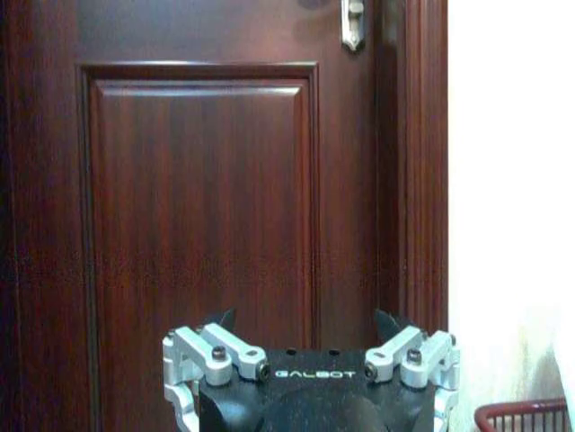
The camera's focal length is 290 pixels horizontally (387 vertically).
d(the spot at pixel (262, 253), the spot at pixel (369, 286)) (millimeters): 214
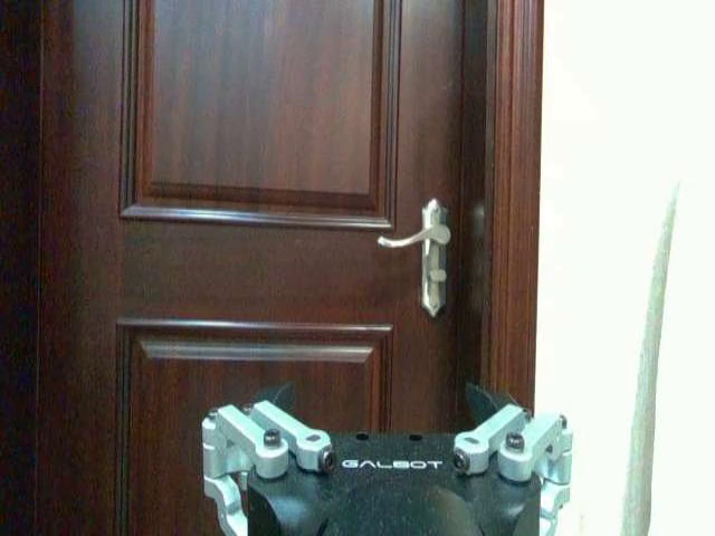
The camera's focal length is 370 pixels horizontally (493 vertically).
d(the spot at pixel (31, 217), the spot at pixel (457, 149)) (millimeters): 664
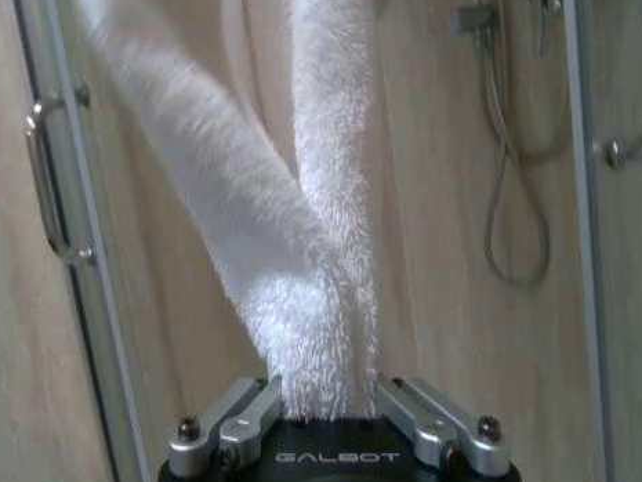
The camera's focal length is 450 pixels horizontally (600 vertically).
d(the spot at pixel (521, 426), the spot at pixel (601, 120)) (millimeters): 798
